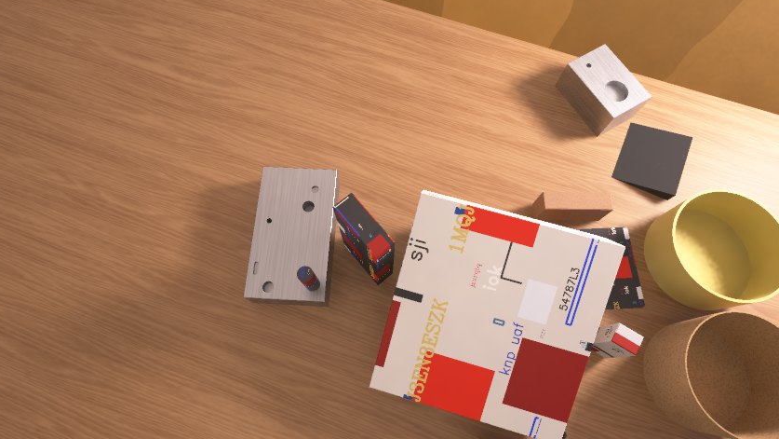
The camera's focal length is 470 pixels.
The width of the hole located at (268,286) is 1.1 centimetres.
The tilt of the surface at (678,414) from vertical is 2 deg.
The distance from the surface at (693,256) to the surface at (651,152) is 12.2 centimetres.
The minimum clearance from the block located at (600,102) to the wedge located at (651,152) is 0.4 centimetres.
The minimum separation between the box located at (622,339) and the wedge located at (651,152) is 16.9 centimetres.
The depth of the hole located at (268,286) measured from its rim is 0.9 centimetres.
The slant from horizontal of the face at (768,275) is 90 deg.
